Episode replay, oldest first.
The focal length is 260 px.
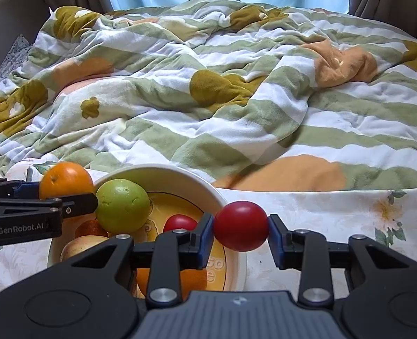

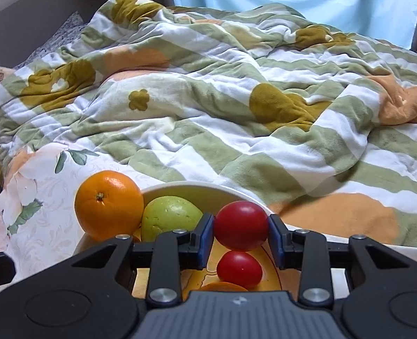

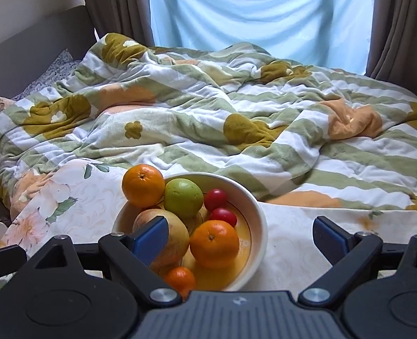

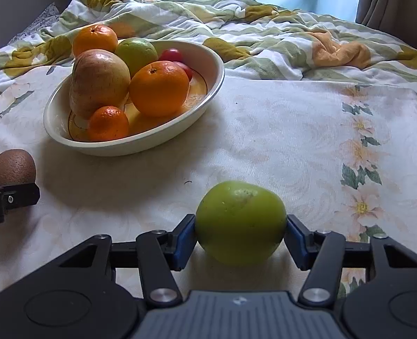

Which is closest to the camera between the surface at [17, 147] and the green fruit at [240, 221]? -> the green fruit at [240, 221]
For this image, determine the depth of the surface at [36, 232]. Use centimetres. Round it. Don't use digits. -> eighteen centimetres
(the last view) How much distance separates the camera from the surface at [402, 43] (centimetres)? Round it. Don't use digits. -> seventy-seven centimetres
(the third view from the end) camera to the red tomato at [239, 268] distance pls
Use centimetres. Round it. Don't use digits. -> eighteen centimetres
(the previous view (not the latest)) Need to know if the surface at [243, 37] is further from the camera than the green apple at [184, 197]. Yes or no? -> yes
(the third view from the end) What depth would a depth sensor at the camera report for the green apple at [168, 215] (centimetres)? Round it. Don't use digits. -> nineteen centimetres
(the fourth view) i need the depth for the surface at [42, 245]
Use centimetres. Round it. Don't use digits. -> seventeen centimetres
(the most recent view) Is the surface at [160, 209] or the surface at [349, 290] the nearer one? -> the surface at [349, 290]
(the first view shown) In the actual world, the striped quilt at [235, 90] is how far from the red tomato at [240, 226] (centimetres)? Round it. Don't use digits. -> forty-nine centimetres
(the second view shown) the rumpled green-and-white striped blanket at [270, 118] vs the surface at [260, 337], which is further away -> the rumpled green-and-white striped blanket at [270, 118]
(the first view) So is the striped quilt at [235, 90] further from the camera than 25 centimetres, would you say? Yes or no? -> yes
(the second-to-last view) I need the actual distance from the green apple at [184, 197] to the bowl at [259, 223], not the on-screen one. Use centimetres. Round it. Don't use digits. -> ten centimetres
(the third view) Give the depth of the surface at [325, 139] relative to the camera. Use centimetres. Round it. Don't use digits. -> seventy centimetres
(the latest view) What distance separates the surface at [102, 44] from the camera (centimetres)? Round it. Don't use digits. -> twenty-six centimetres
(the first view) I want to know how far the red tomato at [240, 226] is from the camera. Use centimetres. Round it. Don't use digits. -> thirteen centimetres
